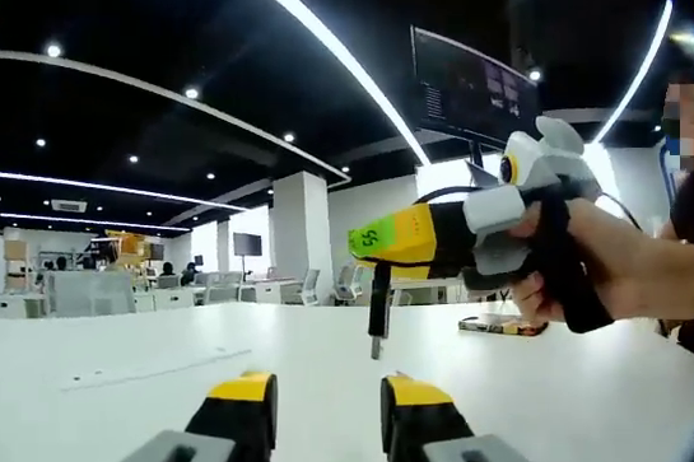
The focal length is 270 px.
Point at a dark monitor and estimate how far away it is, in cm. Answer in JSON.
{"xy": [475, 87], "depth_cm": 62.4}
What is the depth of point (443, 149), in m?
4.074
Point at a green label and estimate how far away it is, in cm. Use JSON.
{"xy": [369, 238], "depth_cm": 14.7}
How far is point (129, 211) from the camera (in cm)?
523.7
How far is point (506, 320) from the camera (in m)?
0.332
